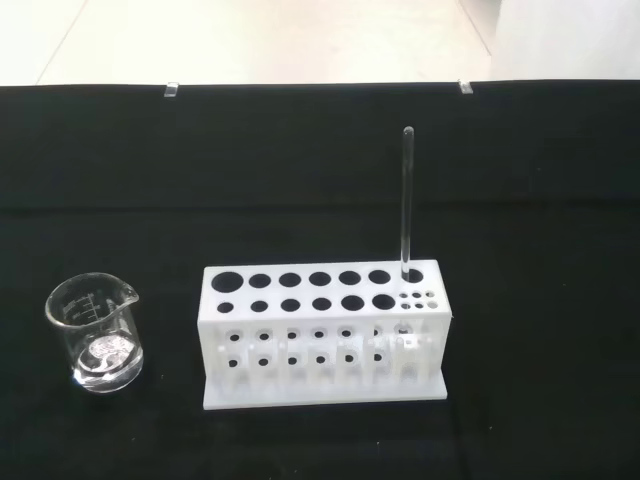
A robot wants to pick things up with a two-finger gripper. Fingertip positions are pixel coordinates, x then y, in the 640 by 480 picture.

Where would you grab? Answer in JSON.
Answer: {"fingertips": [[47, 339], [145, 304]]}

